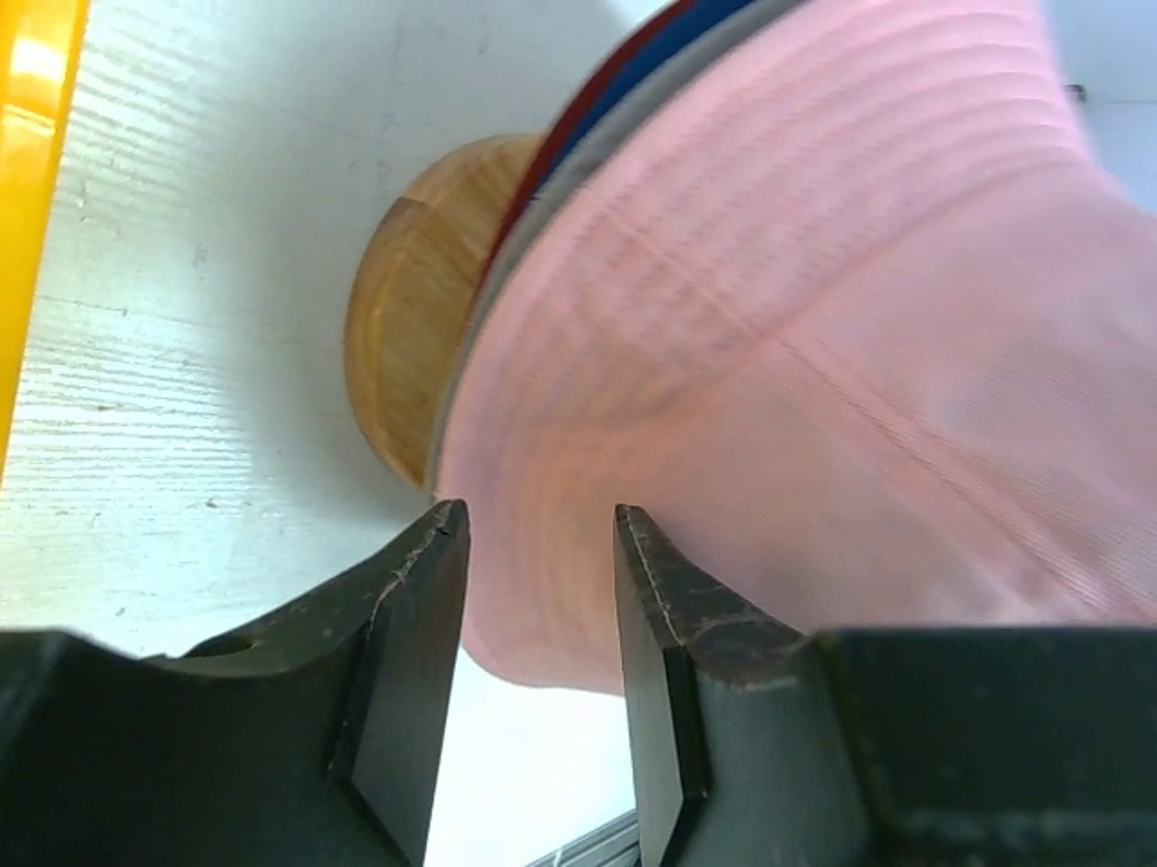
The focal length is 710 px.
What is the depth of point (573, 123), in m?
0.155
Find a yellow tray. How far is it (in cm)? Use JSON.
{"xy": [42, 31], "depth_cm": 12.0}
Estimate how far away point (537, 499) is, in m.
0.172
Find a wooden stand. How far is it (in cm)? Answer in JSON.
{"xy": [416, 288], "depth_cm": 23.6}
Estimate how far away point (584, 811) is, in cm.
50.6
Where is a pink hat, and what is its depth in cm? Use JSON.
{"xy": [837, 324], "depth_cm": 13.7}
